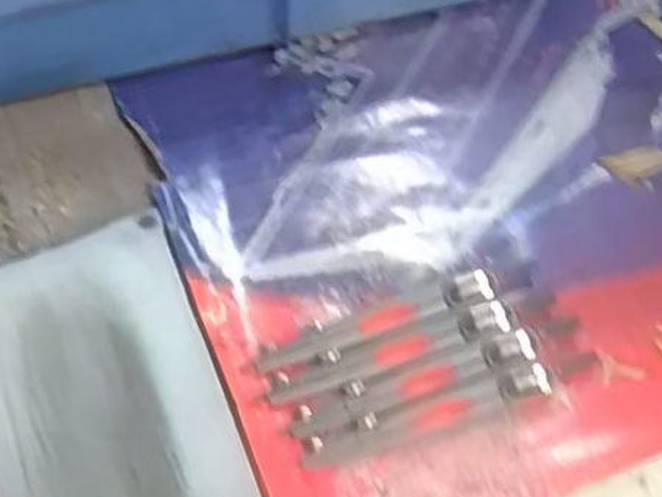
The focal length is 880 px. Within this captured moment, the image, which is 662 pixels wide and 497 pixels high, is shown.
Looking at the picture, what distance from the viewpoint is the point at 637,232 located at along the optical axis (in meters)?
0.402

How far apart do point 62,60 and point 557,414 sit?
26.4 centimetres

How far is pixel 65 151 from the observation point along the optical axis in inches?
15.93

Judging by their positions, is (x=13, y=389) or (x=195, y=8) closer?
(x=13, y=389)

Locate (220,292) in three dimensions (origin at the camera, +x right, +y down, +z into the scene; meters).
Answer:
(-0.047, 0.019, 0.372)

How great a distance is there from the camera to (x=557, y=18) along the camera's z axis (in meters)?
0.457

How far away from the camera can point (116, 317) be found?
36.1cm

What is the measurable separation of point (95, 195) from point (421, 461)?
184 mm

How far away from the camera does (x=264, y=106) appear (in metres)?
0.423

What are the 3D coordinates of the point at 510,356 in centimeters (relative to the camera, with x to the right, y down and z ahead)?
(7.3, 4.4, 36.0)

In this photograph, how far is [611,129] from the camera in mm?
427

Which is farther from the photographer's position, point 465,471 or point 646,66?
point 646,66

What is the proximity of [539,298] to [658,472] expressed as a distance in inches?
3.25

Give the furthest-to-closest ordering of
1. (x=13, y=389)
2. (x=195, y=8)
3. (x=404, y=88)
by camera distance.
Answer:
(x=404, y=88), (x=195, y=8), (x=13, y=389)

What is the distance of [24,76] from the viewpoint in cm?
39.7

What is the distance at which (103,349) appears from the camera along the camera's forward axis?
13.96 inches

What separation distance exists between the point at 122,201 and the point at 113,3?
86mm

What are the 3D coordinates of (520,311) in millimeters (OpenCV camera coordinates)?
(80, 27, 374)

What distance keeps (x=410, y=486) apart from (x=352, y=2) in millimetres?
229

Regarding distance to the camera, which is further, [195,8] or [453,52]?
[453,52]

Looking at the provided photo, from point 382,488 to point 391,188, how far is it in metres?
0.136

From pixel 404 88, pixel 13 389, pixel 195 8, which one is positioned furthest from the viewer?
pixel 404 88

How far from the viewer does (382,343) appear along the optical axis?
1.189 feet
